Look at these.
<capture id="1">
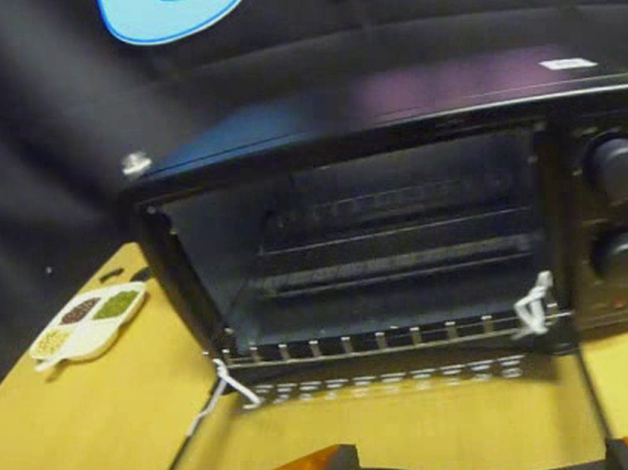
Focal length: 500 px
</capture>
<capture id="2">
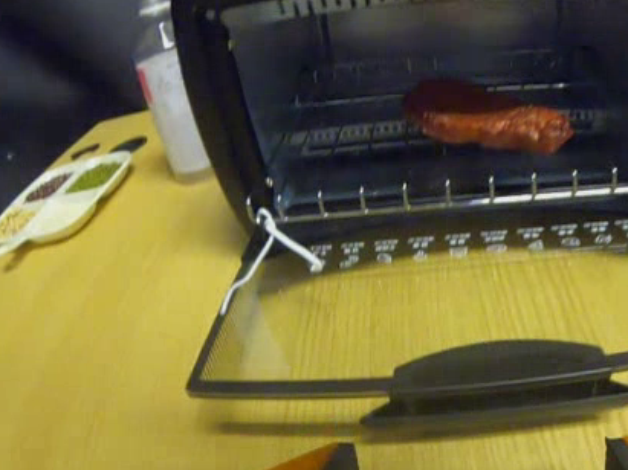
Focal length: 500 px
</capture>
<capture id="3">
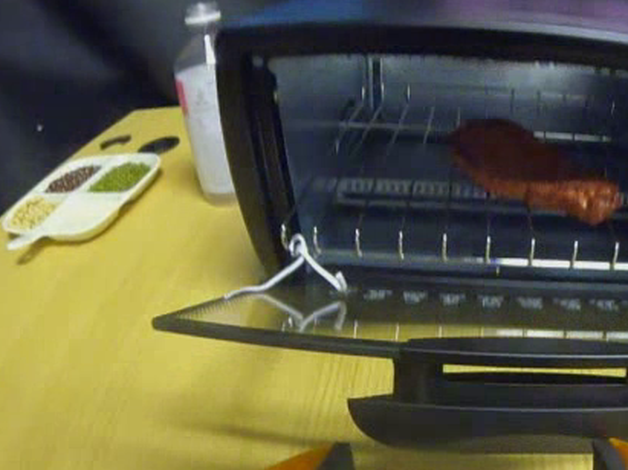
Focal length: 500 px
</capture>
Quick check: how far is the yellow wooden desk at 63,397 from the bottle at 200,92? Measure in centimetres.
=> roughly 27.0 cm
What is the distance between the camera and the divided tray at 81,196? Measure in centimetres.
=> roughly 47.1 cm
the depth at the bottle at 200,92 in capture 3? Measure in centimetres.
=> roughly 37.9 cm
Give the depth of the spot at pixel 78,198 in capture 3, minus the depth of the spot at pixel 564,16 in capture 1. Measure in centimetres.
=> -18.4 cm
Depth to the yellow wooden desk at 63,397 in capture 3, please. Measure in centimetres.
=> roughly 28.2 cm
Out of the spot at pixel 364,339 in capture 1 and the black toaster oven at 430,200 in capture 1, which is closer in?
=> the spot at pixel 364,339 in capture 1
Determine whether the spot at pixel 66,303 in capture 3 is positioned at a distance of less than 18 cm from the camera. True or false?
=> false
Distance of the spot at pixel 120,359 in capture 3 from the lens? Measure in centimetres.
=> roughly 30.3 cm
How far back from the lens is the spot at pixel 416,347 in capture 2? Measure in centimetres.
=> roughly 23.6 cm
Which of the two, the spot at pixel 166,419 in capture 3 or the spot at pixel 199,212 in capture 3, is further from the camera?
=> the spot at pixel 199,212 in capture 3
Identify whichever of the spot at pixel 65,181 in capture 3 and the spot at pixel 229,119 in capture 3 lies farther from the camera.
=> the spot at pixel 65,181 in capture 3
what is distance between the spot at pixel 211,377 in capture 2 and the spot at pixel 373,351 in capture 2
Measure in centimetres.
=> roughly 8.2 cm
